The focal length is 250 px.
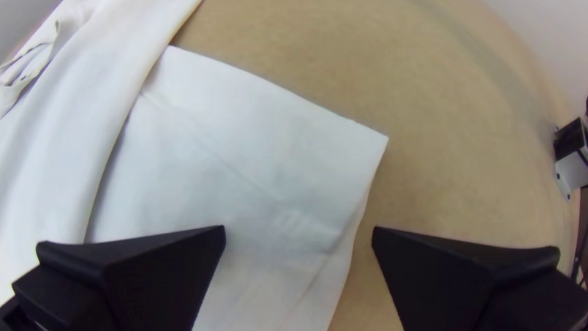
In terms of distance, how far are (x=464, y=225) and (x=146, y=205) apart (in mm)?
196

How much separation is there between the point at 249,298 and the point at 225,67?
13.7 cm

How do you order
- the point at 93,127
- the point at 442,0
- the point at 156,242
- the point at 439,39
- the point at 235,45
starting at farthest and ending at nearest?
the point at 442,0
the point at 439,39
the point at 235,45
the point at 93,127
the point at 156,242

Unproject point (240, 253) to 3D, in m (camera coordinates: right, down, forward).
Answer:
(-0.027, 0.044, 0.119)

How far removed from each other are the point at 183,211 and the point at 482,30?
41.2 cm

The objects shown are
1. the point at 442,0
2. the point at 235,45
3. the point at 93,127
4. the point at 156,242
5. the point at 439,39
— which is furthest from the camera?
the point at 442,0

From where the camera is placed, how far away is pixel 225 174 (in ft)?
0.427

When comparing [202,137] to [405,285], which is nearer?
[405,285]

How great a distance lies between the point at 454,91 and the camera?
18.2 centimetres

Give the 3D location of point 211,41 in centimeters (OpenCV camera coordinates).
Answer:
(-6.1, -9.2, 16.4)

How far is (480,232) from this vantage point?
140mm

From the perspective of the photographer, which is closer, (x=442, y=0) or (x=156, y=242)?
(x=156, y=242)

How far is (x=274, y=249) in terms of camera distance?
0.122 meters

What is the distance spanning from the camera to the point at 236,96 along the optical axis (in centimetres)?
14.5

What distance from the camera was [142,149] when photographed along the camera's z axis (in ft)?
0.408

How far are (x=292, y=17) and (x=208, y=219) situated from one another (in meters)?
0.166

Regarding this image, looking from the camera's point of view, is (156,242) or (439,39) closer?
(156,242)

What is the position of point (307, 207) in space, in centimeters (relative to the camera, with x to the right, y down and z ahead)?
(0.7, 2.2, 13.1)

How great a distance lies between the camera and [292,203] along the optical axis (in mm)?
131

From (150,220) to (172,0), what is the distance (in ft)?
0.545

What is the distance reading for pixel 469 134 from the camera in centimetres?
16.7

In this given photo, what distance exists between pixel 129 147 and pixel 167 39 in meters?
0.084

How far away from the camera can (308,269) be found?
0.395 ft
